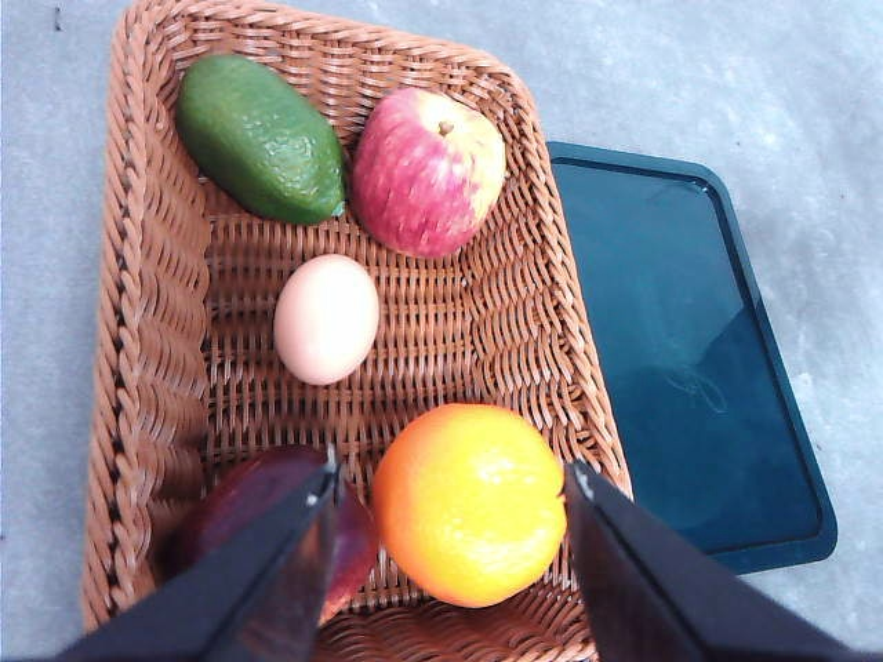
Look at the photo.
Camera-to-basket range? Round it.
The depth of the basket is 22 cm.
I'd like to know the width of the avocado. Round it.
Width-wise, the avocado comes in at 5 cm.
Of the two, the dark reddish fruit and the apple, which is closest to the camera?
Between the dark reddish fruit and the apple, the lens is nearest to the dark reddish fruit.
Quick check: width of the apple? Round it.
The true width of the apple is 7 cm.
